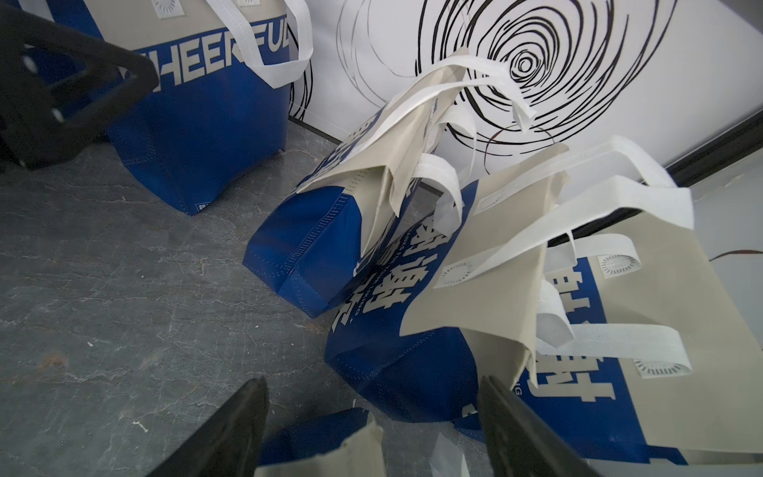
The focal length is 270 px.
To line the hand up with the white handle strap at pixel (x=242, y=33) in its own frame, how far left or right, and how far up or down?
Left by 0.134 m and up by 0.139 m
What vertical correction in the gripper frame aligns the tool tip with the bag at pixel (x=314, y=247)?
Down by 0.043 m
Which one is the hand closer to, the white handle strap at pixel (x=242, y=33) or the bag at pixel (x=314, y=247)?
The bag
